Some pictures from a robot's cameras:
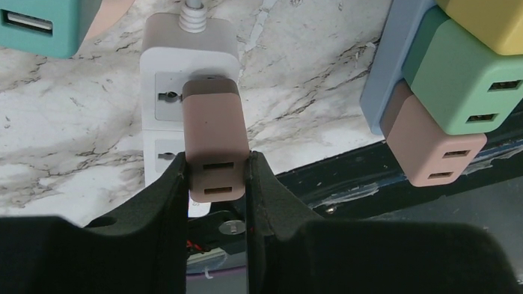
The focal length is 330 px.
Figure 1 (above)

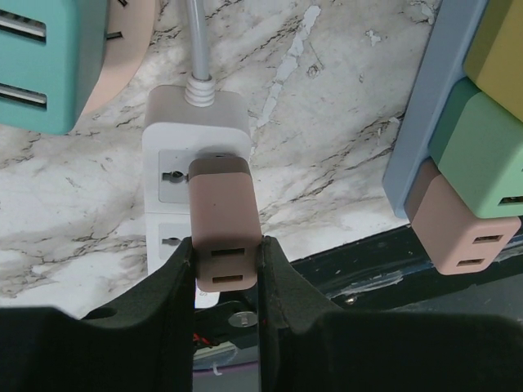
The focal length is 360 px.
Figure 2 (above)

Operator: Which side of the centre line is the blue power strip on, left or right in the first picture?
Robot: Right
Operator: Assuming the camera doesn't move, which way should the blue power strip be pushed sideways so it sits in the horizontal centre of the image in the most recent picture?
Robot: Left
